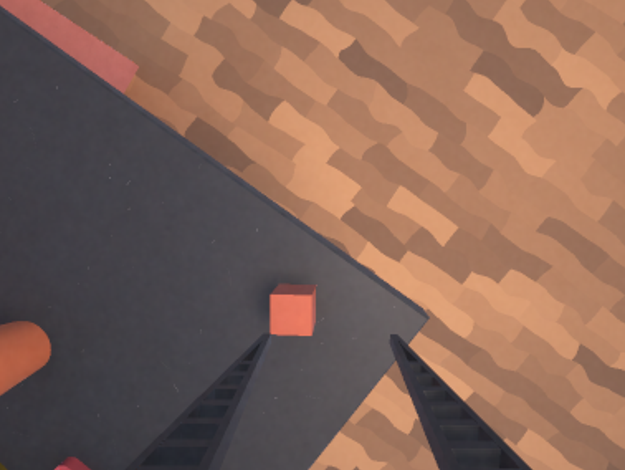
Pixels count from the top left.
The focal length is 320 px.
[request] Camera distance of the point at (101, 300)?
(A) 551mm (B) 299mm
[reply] (B)
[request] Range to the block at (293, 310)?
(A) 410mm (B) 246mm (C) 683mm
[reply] (B)
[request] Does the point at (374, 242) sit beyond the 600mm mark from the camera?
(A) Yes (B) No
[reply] (A)
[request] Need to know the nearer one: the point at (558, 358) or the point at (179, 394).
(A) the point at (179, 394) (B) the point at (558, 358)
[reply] (A)
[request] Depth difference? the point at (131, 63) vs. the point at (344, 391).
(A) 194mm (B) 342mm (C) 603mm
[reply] (C)
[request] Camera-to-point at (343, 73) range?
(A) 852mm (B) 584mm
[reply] (A)
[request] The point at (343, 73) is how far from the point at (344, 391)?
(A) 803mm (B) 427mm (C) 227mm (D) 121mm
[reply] (A)
